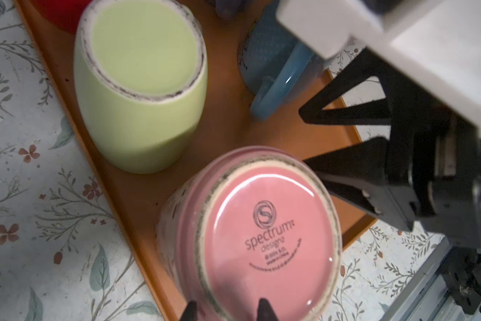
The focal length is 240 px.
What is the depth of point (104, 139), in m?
0.147
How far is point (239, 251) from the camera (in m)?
0.102
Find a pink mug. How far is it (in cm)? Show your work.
Position in the image: (255, 243)
Edge pixels: (184, 298), (329, 198)
Size in pixels = sqrt((329 - 184)^2 + (298 - 198)^2) = 176 px
Real size: about 7.8 cm
Depth = focal length * real size / size in pixels = 240 * 7.8 / 176 = 10.6 cm
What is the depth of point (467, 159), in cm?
8.7
